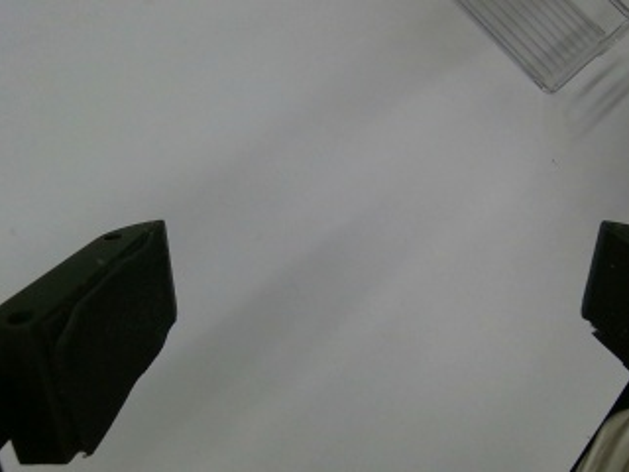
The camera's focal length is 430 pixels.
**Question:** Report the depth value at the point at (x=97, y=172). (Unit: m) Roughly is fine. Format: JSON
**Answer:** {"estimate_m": 0.22}

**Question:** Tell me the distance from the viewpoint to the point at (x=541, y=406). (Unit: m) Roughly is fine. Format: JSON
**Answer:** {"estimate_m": 0.22}

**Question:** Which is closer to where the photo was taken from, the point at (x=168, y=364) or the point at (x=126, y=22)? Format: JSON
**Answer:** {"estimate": "point at (x=168, y=364)"}

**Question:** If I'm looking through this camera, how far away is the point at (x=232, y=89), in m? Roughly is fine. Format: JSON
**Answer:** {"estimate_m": 0.25}

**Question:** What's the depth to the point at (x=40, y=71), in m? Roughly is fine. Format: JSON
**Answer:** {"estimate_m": 0.24}

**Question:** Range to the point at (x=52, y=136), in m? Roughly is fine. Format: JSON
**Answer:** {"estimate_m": 0.23}

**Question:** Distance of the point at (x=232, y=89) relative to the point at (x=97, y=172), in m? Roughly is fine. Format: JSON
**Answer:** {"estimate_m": 0.09}

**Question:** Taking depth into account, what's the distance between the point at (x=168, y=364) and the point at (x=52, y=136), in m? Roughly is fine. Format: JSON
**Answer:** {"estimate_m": 0.13}

